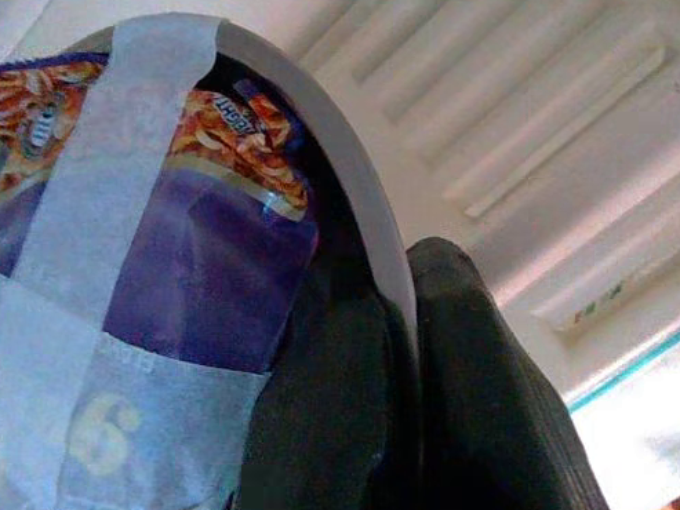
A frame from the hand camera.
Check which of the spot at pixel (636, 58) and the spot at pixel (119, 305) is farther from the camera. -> the spot at pixel (636, 58)
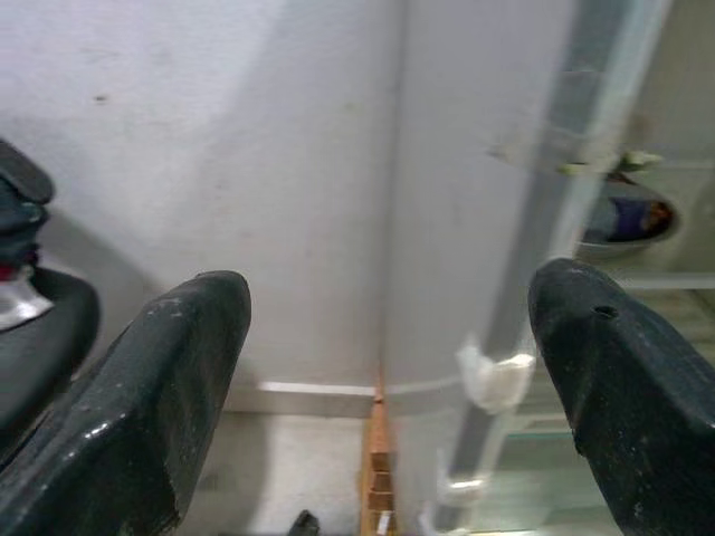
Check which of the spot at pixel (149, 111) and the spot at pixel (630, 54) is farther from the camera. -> the spot at pixel (149, 111)
